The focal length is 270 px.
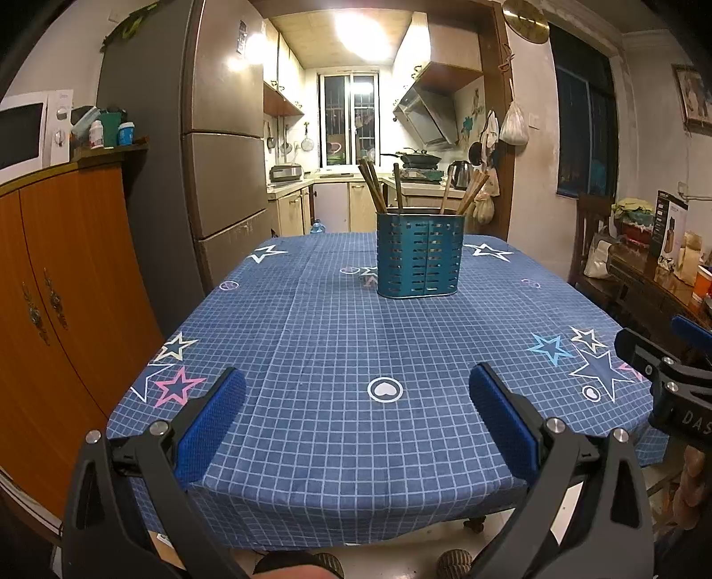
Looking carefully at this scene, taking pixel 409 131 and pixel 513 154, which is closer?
pixel 513 154

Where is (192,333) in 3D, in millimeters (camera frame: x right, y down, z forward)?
(-259, 60, 369)

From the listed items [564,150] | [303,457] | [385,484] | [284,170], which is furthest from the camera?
[284,170]

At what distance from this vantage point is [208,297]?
47.7cm

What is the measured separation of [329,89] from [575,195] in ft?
10.225

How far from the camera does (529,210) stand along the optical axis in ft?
4.357

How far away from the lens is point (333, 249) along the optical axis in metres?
0.710

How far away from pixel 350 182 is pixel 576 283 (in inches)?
97.61

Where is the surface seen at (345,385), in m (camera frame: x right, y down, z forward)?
(-0.012, 0.097, 0.282)

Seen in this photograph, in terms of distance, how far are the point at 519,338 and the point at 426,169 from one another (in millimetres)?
2060

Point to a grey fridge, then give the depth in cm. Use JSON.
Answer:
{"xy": [218, 147], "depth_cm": 74.5}

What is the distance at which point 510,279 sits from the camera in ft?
1.710

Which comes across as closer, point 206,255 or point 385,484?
point 385,484

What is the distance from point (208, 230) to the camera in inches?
30.63

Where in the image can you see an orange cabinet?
[58,290]

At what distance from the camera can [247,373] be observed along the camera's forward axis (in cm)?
29.6

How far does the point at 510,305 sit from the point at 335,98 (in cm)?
362.6

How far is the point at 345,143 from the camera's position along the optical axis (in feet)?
10.558

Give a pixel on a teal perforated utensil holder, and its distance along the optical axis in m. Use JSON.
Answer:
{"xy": [419, 256], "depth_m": 0.426}

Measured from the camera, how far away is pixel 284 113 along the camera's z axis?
8.826ft
